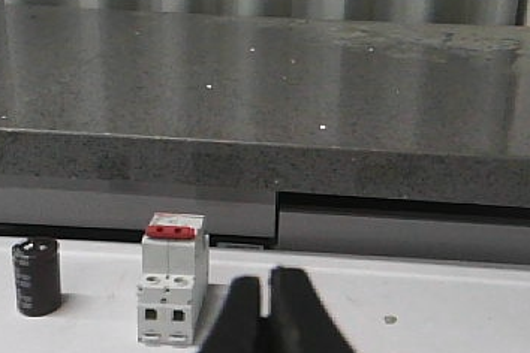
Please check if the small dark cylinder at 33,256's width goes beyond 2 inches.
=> no
